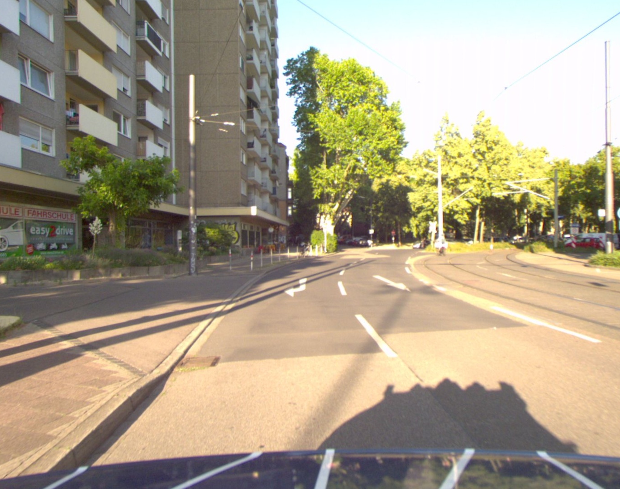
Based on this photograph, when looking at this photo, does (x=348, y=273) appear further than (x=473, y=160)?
No

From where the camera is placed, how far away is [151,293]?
480 inches

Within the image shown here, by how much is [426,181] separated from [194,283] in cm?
3915

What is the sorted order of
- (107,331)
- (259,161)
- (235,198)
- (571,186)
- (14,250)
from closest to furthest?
(107,331)
(14,250)
(235,198)
(259,161)
(571,186)

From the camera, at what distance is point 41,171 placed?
64.5 ft

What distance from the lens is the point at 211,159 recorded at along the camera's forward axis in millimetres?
35366

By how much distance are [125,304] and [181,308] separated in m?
1.42

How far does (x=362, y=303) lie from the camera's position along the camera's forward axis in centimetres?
930

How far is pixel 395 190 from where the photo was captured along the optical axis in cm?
6938

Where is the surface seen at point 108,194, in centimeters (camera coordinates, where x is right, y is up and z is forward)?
(-799, 201, 1698)

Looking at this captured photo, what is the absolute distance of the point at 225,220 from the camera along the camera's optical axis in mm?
35442

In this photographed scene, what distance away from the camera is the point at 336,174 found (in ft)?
160

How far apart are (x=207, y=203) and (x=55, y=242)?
51.1 ft

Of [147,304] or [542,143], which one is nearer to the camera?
[147,304]

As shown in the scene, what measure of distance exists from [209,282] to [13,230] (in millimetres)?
9198

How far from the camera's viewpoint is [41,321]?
318 inches

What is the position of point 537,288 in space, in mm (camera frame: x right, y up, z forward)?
(5948, -1145, 10389)

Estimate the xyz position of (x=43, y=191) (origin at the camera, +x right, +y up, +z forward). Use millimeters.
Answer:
(-10963, 2202, 17702)

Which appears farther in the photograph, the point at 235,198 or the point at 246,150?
the point at 246,150

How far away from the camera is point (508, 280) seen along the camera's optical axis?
1240cm

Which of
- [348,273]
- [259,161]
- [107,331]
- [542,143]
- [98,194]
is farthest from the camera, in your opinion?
[542,143]

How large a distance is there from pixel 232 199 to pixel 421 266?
839 inches

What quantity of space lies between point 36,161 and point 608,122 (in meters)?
26.8
